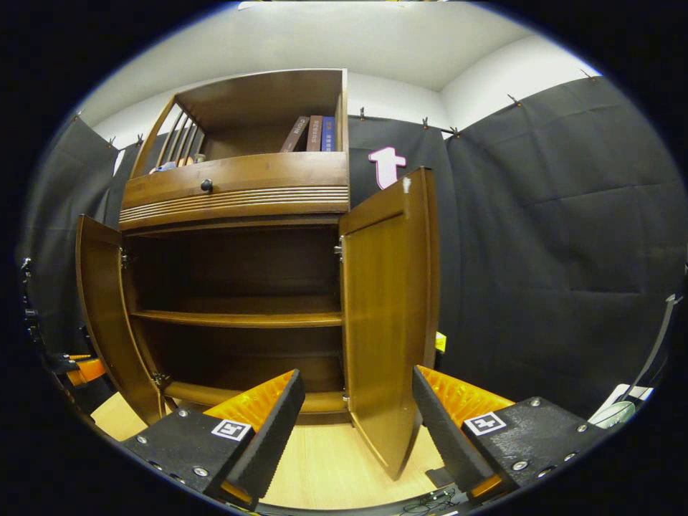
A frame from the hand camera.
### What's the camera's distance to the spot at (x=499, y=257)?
864 millimeters

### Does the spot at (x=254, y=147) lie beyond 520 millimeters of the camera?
Yep

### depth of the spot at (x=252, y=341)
781 millimeters

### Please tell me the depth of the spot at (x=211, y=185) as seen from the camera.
379 millimeters

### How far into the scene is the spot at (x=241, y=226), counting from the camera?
403 millimeters

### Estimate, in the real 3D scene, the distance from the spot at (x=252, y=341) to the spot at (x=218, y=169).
695 millimeters

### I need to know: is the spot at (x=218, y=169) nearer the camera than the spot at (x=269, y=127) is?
Yep

